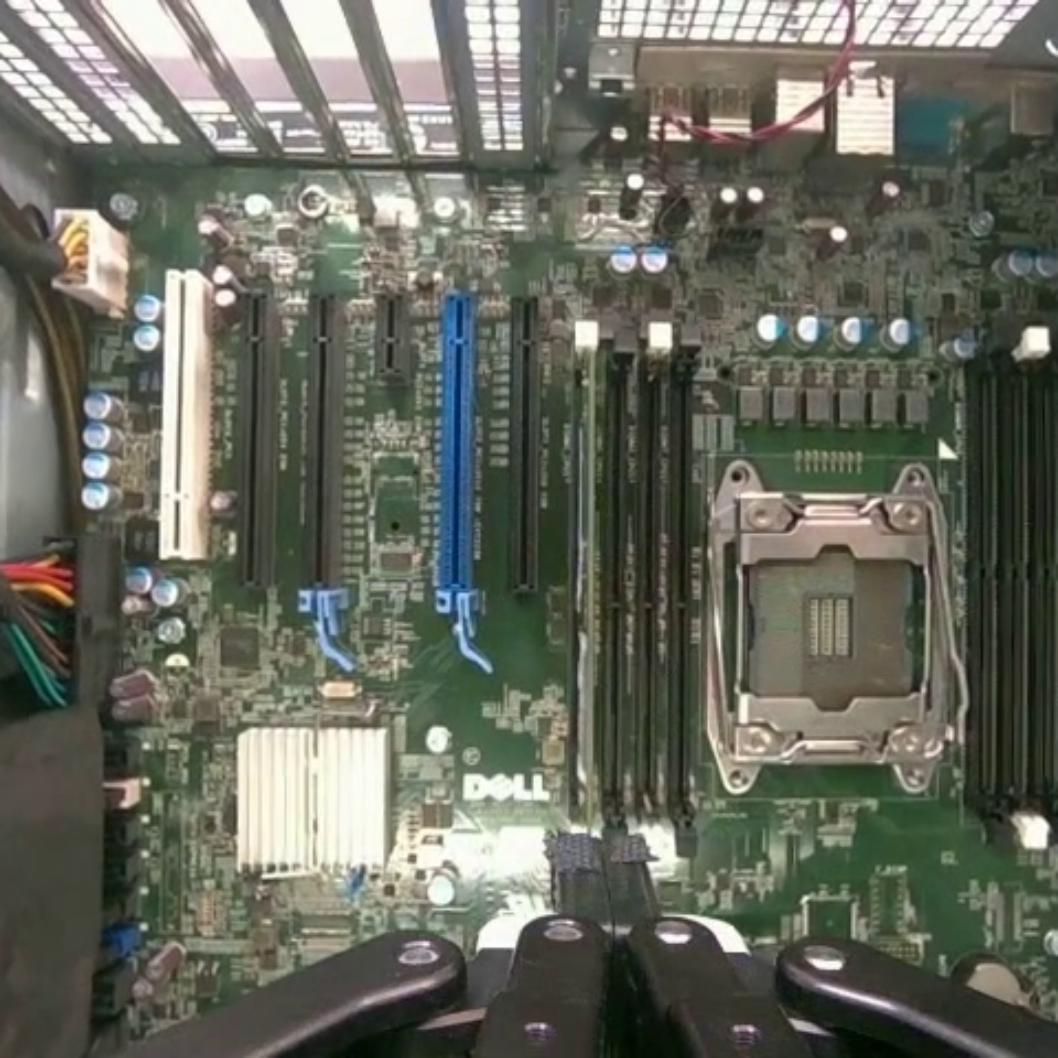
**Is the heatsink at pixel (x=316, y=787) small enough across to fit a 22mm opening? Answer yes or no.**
no

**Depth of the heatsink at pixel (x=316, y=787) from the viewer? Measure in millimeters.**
261mm

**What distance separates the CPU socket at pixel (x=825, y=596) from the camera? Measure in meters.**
0.273m

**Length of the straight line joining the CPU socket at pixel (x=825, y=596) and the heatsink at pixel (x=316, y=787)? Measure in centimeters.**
16.7cm

